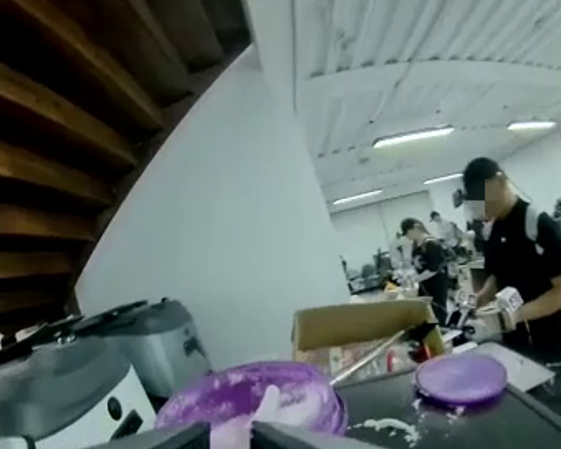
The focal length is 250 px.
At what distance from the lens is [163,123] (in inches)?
55.02

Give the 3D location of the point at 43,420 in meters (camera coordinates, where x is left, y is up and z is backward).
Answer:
(0.350, -0.271, -0.188)

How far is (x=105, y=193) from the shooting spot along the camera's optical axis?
1286mm

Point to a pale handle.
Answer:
(268, 401)

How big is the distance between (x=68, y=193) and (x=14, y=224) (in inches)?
12.29

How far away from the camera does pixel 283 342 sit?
53.04 inches

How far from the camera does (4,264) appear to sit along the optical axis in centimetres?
80.5

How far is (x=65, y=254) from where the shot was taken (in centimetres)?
126.5

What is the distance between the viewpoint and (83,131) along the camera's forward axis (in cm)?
93.0

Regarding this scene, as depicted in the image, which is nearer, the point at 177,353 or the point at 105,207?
the point at 177,353

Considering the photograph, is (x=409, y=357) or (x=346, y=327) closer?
(x=409, y=357)

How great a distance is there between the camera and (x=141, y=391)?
0.48 m

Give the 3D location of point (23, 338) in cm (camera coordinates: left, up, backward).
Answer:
(50.7, -19.4, -29.7)

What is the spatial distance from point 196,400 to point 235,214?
125.9 centimetres

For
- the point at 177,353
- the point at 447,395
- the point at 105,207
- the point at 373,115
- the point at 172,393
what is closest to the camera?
the point at 447,395

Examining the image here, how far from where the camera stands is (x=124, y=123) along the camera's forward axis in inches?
48.26

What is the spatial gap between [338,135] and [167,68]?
2.57m

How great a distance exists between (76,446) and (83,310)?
4.907ft
